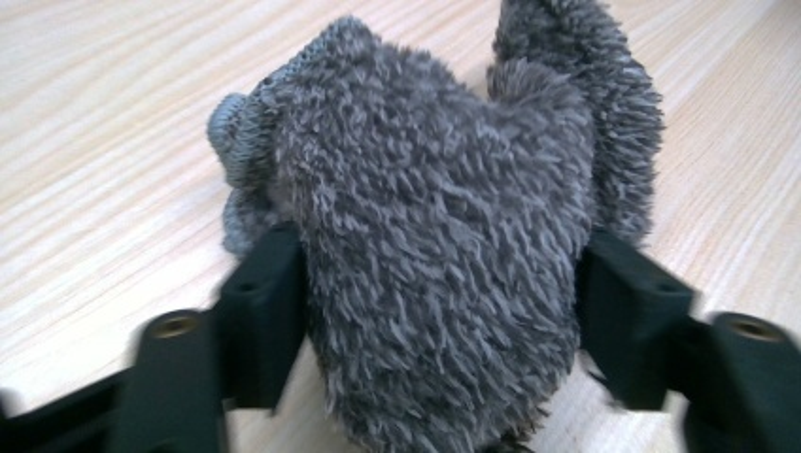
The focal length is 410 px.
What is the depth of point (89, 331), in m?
0.118
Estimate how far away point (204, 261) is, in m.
0.131
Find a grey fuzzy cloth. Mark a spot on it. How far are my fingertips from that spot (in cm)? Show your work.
Where the fingertips would meet: pixel (435, 253), depth ≈ 11.4 cm
Grey fuzzy cloth: pixel (443, 189), depth ≈ 7.5 cm
Forward = object depth - fingertip depth = 7.5 - 11.4 = -3.9 cm
Right of the fingertips ≈ -0.2 cm
Down from the fingertips ≈ -1.4 cm
Straight-line distance = √(forward² + right² + down²) = √((-3.9)² + (-0.2)² + (-1.4)²) = 4.1 cm
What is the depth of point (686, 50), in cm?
20.1
